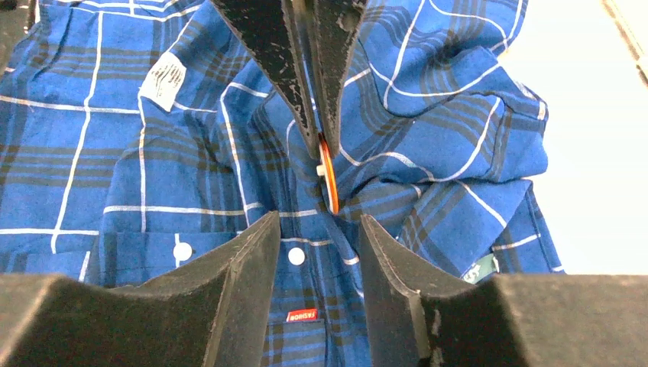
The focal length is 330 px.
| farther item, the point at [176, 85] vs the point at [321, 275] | The point at [176, 85]. |
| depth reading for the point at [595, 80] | 37.5cm. |
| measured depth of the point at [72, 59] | 29.6cm. |
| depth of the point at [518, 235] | 23.7cm. |
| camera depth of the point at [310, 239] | 24.7cm. |
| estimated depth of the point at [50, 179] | 25.9cm. |
